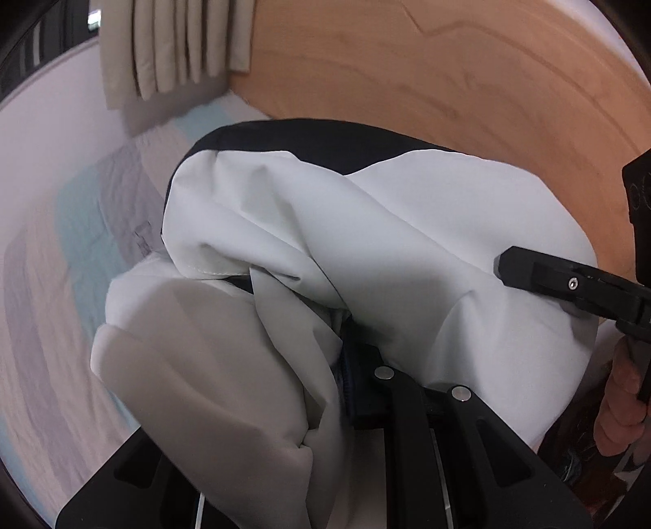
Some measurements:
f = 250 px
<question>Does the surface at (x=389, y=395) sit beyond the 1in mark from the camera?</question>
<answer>yes</answer>
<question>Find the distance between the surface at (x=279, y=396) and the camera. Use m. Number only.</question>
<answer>0.074</answer>
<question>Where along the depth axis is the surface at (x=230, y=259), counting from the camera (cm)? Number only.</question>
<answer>9.8</answer>
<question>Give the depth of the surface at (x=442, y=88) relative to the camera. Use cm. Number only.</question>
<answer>33.0</answer>
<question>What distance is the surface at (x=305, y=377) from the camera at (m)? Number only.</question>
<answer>0.079</answer>
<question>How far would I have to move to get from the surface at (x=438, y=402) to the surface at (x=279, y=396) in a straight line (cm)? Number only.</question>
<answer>5.2</answer>
